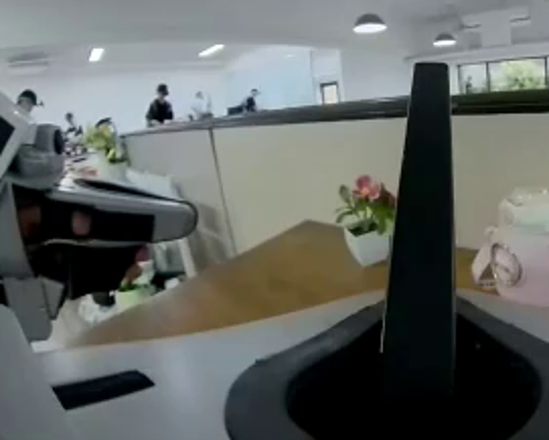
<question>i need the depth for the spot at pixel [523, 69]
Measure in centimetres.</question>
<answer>I'd say 350.5 centimetres.</answer>
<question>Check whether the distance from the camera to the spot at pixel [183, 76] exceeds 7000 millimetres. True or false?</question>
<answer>False.</answer>
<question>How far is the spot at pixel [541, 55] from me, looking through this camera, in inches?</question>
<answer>Somewhere near 123.7 inches.</answer>
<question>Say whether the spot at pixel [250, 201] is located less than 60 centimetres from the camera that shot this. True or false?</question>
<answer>False.</answer>
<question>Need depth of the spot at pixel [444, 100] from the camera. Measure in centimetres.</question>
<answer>Looks like 9.6 centimetres.</answer>
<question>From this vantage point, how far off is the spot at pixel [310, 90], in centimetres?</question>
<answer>Close to 514.8 centimetres.</answer>
